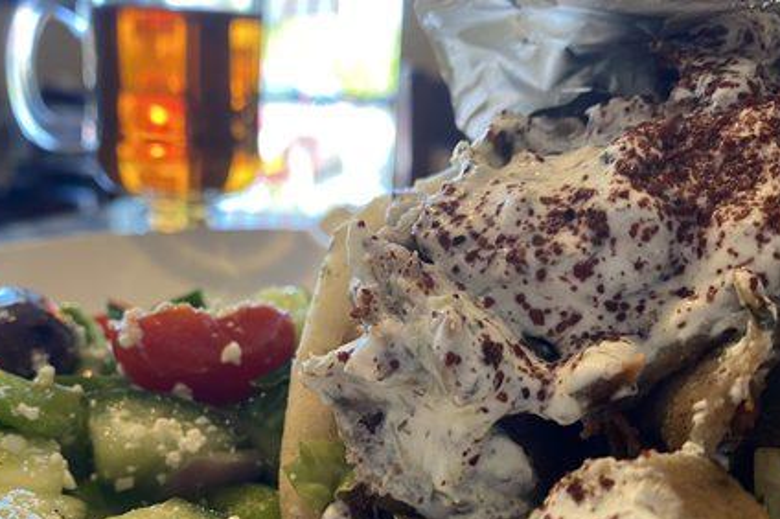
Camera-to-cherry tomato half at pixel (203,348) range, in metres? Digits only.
0.264
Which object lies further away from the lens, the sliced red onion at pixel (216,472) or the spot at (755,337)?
sliced red onion at pixel (216,472)
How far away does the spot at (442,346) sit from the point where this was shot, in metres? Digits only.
0.209
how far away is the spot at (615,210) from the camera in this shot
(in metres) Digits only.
0.217
